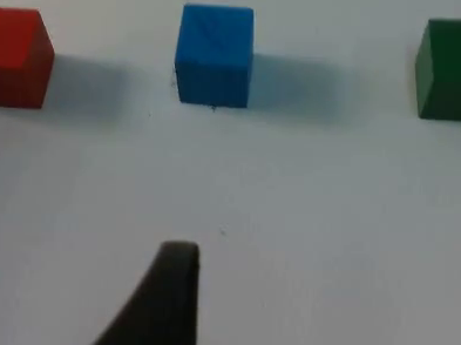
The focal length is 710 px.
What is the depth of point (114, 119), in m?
0.51
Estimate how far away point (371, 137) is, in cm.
49.5
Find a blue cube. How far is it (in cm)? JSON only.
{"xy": [214, 46], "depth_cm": 47.7}
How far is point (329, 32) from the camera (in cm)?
54.7
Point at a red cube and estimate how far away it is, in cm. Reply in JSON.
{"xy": [2, 55], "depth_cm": 47.7}
